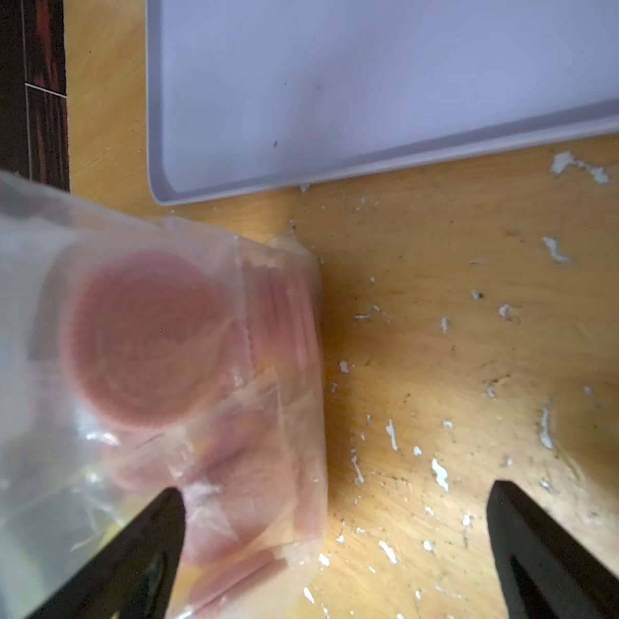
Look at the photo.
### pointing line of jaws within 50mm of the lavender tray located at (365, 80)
No

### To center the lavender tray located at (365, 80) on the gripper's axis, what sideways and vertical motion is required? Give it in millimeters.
Go 14mm to the right and 103mm up.

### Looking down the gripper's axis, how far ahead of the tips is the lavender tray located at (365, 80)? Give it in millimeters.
The lavender tray located at (365, 80) is 113mm ahead.

